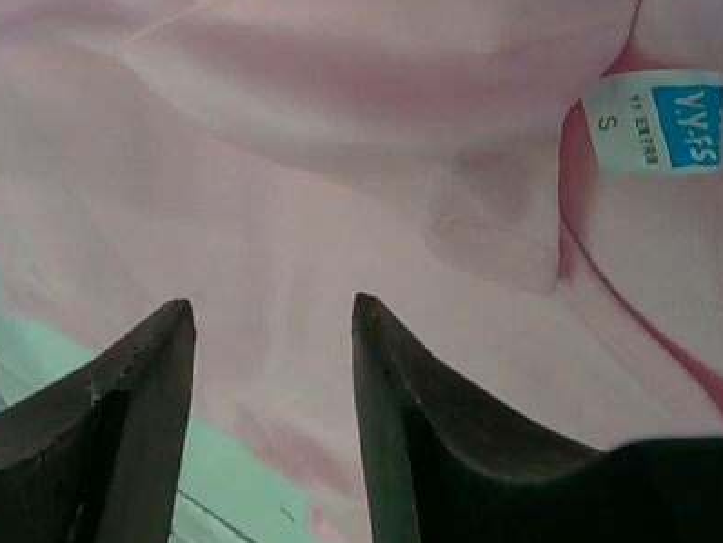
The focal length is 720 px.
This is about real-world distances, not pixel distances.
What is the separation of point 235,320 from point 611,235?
0.206m

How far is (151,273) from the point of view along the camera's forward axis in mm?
384

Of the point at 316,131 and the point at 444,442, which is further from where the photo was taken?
the point at 316,131

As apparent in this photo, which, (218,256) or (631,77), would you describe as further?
(218,256)

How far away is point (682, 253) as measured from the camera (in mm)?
175

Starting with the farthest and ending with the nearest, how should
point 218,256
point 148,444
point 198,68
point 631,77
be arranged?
point 218,256 > point 198,68 > point 631,77 > point 148,444

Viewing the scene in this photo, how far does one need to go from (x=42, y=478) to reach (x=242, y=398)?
1.091 ft

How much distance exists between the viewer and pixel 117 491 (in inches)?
3.35

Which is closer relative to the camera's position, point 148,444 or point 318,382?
point 148,444

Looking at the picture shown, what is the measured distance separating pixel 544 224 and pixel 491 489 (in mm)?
155

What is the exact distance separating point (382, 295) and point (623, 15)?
0.135m

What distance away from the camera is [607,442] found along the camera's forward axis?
0.226 m

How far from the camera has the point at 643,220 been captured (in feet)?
0.579

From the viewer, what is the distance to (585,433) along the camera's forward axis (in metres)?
0.230

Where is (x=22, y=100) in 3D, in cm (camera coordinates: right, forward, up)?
(-18.4, 36.9, 9.2)

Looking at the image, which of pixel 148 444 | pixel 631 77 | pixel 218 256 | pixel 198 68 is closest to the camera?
pixel 148 444

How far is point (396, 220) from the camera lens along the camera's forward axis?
23.3 cm

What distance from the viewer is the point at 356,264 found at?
26.1cm

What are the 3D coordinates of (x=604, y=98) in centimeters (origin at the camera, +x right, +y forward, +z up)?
(5.3, 15.9, 3.8)

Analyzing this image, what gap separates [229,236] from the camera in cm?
31.0

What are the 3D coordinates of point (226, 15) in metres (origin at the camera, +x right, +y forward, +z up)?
(-0.042, 0.214, 0.079)

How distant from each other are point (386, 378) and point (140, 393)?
0.110 ft

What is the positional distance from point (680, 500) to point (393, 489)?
59 mm
